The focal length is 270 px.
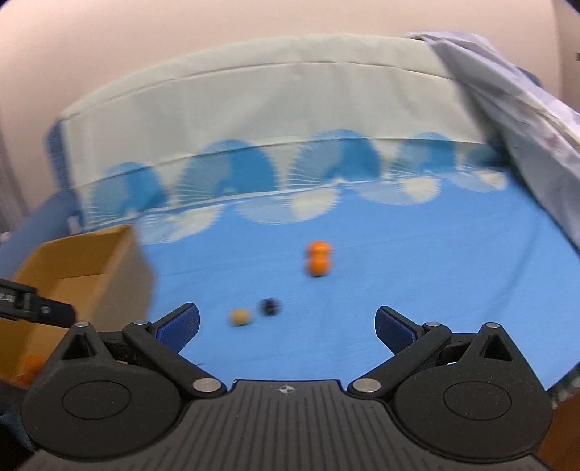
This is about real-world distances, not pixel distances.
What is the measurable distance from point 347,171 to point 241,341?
529 mm

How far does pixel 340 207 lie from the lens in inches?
24.71

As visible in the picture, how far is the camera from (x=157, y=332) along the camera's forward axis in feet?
0.295

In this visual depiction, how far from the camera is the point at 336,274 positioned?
45.5 cm

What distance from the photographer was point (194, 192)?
0.680 metres

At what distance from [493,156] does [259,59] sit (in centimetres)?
80.9

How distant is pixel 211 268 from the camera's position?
50.6cm

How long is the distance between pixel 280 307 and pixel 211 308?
113 millimetres

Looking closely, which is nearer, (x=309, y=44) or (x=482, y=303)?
(x=482, y=303)

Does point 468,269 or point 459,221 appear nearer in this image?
point 468,269

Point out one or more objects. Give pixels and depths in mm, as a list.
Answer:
- blue sheet (398, 289): 406 mm
- dark ball (269, 307): 398 mm
- pale ball (240, 317): 386 mm

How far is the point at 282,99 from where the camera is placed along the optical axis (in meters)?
0.619

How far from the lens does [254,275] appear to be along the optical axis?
47.7 centimetres

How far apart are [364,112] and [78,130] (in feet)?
2.666

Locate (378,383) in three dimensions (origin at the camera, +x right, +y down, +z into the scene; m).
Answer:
(0.022, 0.034, 0.057)

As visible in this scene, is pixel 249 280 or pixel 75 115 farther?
pixel 75 115

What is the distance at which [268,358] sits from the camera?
1.110 feet

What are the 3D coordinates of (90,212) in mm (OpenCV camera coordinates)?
(-580, -89, 639)
